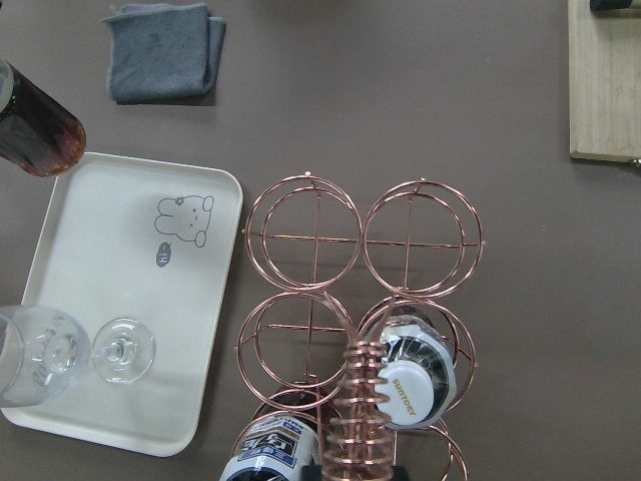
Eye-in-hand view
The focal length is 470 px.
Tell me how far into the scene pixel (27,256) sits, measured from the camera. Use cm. 52.9
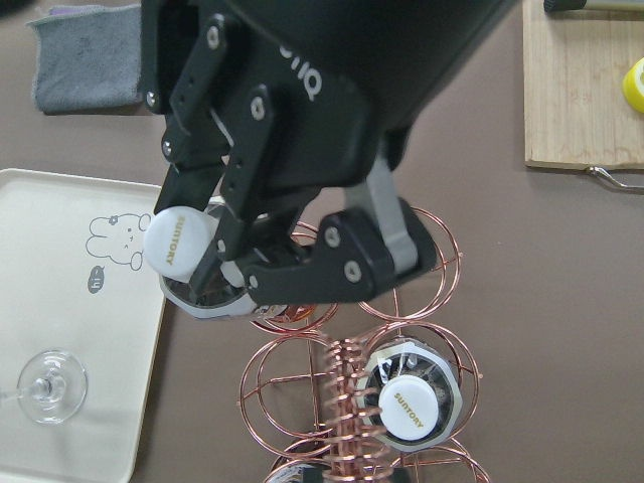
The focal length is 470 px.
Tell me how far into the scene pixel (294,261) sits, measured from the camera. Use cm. 15.6
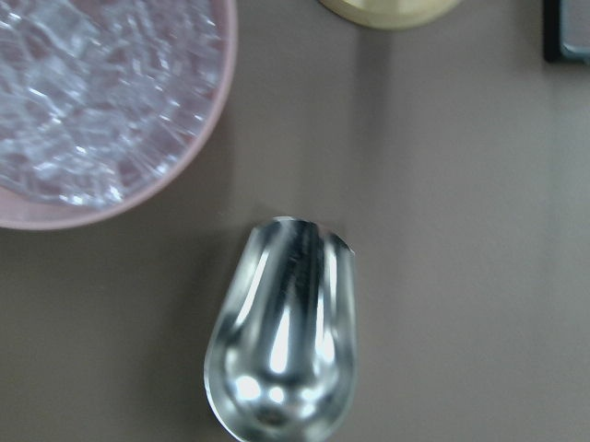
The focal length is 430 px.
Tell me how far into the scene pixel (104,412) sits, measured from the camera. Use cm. 31.5
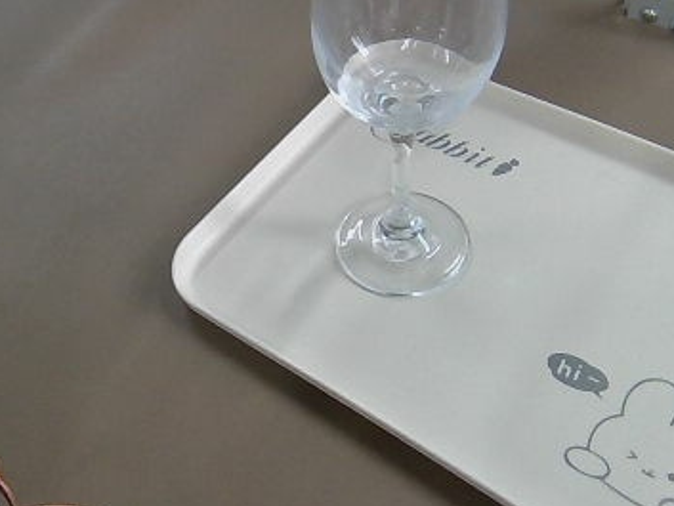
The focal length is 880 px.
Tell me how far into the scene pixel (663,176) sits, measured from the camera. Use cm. 49.4
